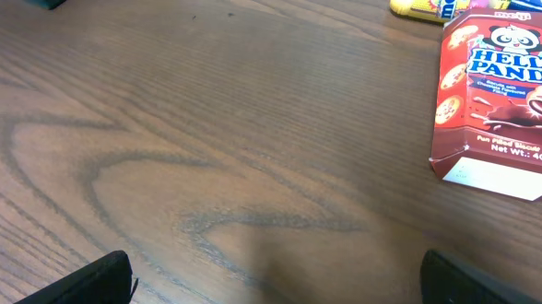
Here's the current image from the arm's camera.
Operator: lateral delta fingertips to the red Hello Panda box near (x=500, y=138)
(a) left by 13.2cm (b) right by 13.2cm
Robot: (b) right by 13.2cm
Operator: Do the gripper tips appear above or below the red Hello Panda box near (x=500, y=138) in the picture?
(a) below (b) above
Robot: (a) below
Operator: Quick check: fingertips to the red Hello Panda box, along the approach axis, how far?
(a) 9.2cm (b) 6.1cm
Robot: (a) 9.2cm
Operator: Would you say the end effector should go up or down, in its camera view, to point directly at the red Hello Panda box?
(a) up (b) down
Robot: (a) up
